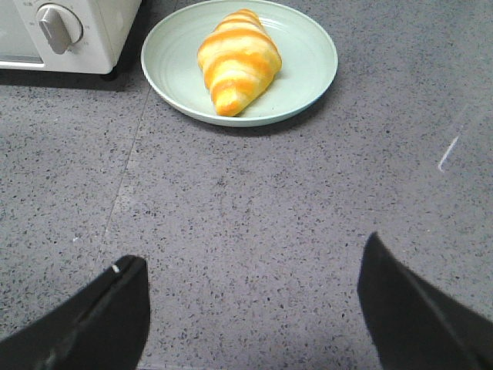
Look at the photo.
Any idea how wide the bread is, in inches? ~3.0 inches.
